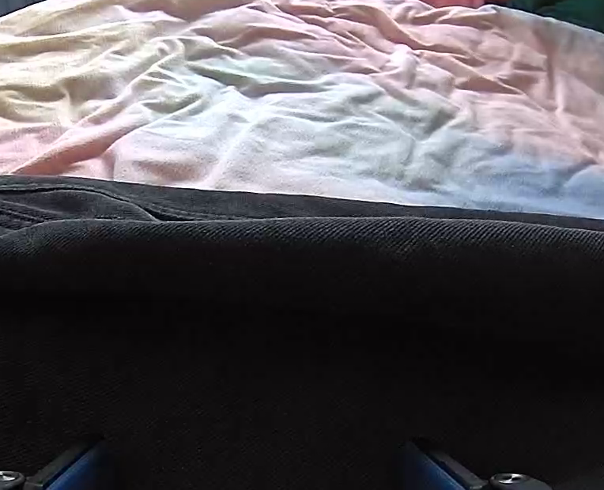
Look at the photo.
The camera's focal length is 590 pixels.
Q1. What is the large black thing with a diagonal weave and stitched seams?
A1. Black denim-like fabric, probably a garment

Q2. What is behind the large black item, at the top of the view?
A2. A wrinkled, pastel-coloured cloth

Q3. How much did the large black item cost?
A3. The photo doesn't show what it cost, so I can't tell.

Q4. What depth would a depth sensor at the camera report for the bed at 293,107 (cm)?
A4. 43.4 cm

Q5. At what distance from the camera does the spot at 509,145 appear (cm)?
A5. 42.4 cm

